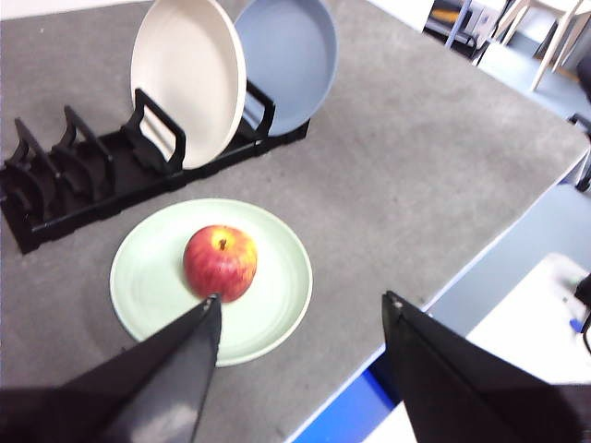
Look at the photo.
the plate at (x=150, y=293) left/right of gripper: left
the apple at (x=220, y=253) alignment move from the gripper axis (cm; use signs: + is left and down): [7.7, 9.4]
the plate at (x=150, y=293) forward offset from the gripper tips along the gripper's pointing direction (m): 0.257
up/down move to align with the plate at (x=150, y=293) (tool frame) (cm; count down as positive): 14.3
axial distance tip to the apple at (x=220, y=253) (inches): 9.6
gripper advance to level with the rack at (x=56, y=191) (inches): 11.9
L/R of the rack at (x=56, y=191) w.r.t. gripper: left
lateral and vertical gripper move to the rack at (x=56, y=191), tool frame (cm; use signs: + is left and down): [25.2, 5.0]
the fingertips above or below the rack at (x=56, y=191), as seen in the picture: below
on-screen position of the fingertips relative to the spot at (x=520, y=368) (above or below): above
